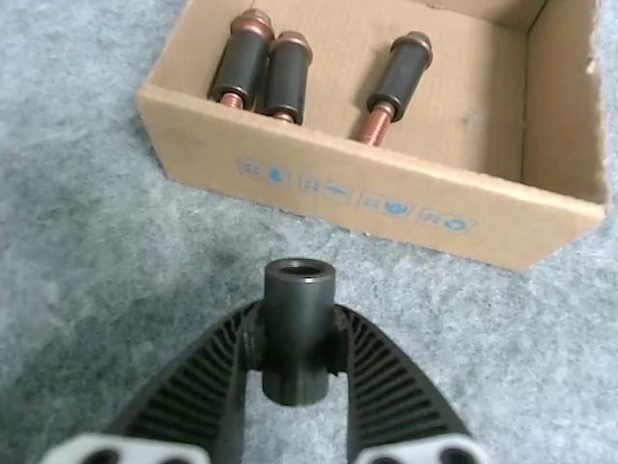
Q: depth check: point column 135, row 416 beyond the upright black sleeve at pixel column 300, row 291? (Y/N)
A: N
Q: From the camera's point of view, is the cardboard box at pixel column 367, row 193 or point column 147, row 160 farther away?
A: Point column 147, row 160 is more distant.
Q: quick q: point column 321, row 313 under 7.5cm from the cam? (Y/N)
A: N
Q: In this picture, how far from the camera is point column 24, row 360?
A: Close to 14.5cm.
